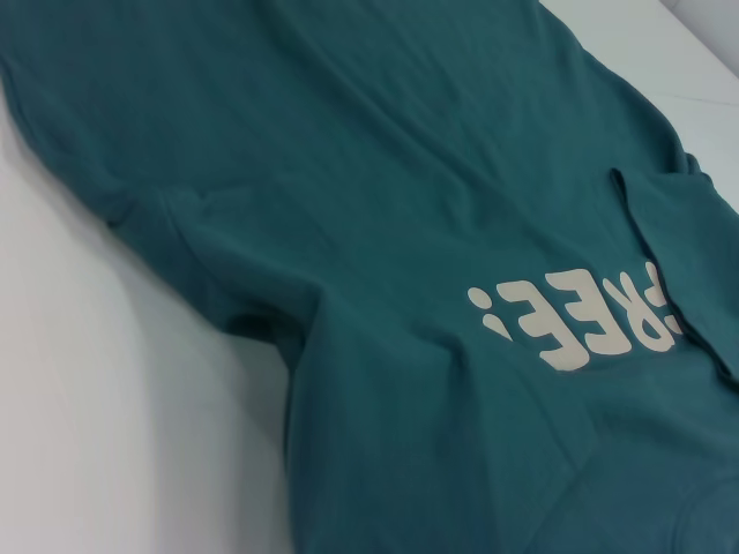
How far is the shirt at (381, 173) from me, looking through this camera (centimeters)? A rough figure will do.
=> 37cm.
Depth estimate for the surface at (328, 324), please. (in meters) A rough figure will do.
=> 0.23m.
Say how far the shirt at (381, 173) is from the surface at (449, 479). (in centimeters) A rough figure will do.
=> 18cm.
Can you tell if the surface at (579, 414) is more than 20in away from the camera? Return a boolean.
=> False
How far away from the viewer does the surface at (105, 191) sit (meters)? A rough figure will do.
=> 0.27m.
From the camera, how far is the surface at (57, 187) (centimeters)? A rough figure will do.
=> 27cm.
